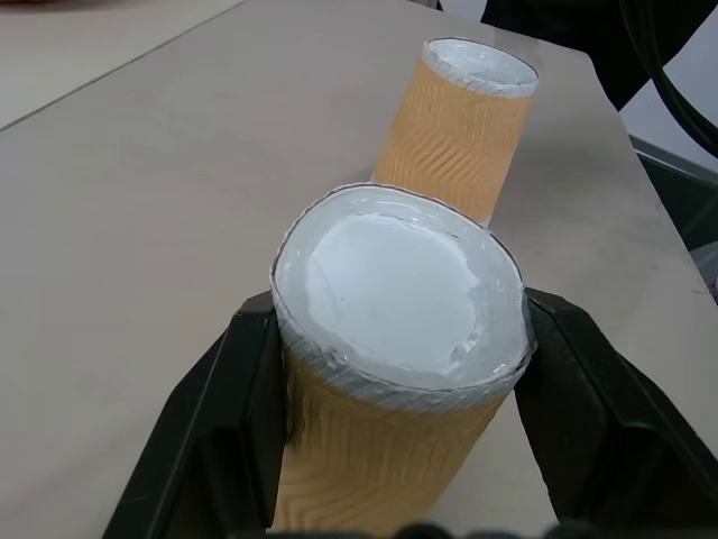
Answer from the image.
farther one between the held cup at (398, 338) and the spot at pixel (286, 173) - the spot at pixel (286, 173)
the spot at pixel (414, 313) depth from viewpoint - 8 cm
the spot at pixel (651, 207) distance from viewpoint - 30 cm
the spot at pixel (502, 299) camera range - 9 cm
